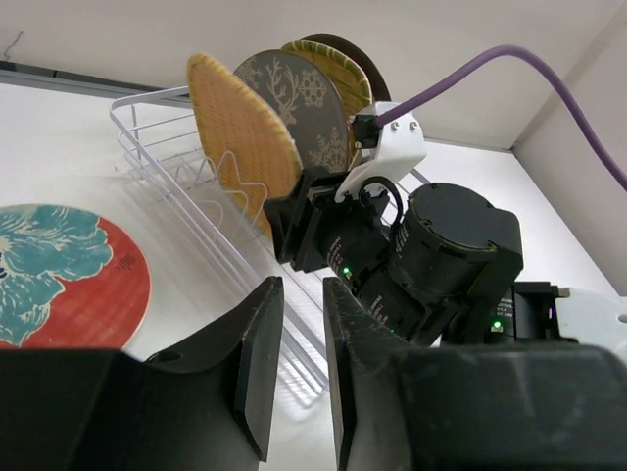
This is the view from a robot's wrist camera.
In which horizontal direction in the image should the gripper be moved to line up with the dark-rimmed plate at (361, 58)?
1) right 2) left
Answer: 1
State whether the fingertips appear to the right or left of the yellow woven square plate at (338, 74) in the image.
1) right 2) left
Answer: 2
Is the dark deer-pattern plate at (295, 109) over to the left of my hand?
1) No 2) Yes
Answer: 2
Could you check if the yellow woven square plate at (338, 74) is to the left or right of the red-teal plate at (59, 276) in this image?
1) left 2) right
Answer: 2
Which direction in the image, down or up, should the dark-rimmed plate at (361, 58) be moved toward the red-teal plate at (59, 276)?
1) up 2) down
Answer: 2
